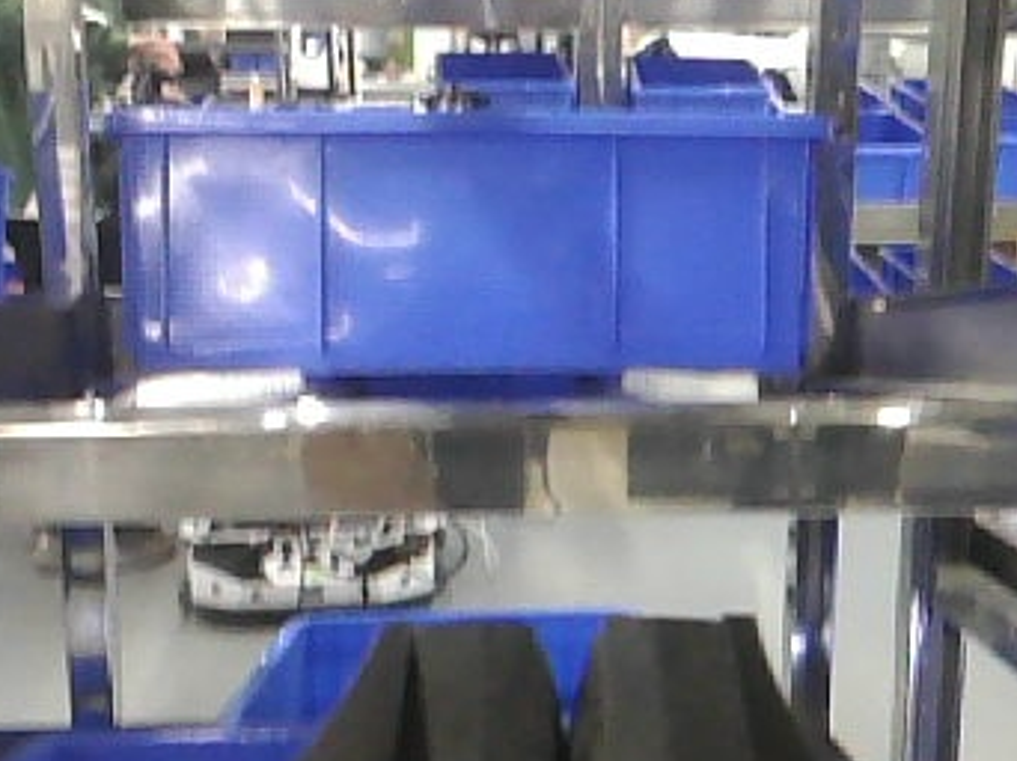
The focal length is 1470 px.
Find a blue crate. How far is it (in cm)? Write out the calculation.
Position in the image: (316, 242)
Edge pixels: (122, 241), (806, 246)
Size in the image = √((806 − 122)² + (246 − 241)²) = 684 px
Real size ≈ 42.4 cm
Distance = focal length × real size ÷ size in the image = 1470 × 42.4 ÷ 684 = 91.1 cm
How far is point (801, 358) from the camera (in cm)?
94.3
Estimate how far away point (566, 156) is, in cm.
91.9
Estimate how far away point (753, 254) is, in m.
0.94
